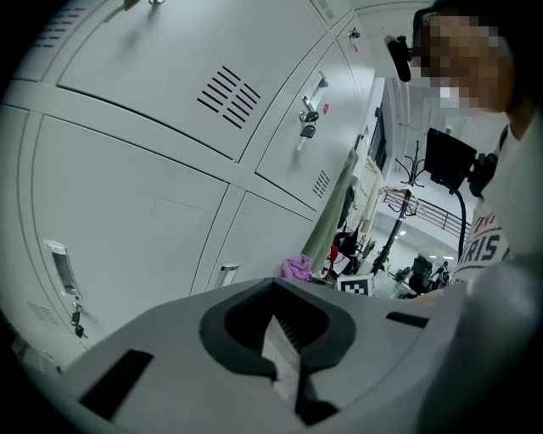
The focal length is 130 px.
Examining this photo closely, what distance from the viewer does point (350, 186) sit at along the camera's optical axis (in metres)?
0.910

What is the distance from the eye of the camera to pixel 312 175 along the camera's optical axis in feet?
0.963

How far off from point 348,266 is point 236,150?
6.629ft

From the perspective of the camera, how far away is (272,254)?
1.049 ft

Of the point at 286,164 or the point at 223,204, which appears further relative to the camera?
the point at 286,164

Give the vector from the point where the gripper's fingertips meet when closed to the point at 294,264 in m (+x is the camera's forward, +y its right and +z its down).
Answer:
(0.180, 0.046, 0.059)

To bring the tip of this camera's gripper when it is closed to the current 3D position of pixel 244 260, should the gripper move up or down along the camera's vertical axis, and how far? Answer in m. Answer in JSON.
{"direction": "down", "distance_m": 0.040}

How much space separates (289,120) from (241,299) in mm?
254

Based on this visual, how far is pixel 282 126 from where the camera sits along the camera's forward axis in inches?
7.41

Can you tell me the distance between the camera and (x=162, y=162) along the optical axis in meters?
0.110

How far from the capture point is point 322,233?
2.614ft

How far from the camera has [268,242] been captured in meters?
0.288

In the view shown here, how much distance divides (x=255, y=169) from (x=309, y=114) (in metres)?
0.144

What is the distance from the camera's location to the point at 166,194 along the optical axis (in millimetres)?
126

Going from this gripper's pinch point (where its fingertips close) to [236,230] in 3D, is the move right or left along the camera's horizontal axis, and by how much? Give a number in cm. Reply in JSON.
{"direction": "left", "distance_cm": 7.0}

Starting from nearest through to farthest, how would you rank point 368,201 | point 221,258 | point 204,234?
1. point 204,234
2. point 221,258
3. point 368,201

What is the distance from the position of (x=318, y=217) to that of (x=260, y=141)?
1.008ft

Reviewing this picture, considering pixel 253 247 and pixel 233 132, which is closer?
pixel 233 132

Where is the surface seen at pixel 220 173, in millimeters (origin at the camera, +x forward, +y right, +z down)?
(160, -70, -58)

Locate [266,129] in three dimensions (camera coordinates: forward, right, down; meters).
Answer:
(0.174, -0.008, -0.134)

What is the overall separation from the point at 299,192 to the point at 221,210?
0.580ft

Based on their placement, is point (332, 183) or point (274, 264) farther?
point (332, 183)

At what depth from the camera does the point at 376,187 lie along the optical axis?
0.978m

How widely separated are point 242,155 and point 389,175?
6.324 m

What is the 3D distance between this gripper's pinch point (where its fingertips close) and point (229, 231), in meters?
0.129

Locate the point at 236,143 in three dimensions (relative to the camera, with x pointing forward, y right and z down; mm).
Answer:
(156, -48, -99)

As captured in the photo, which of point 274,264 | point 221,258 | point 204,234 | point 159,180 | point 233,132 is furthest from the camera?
point 274,264
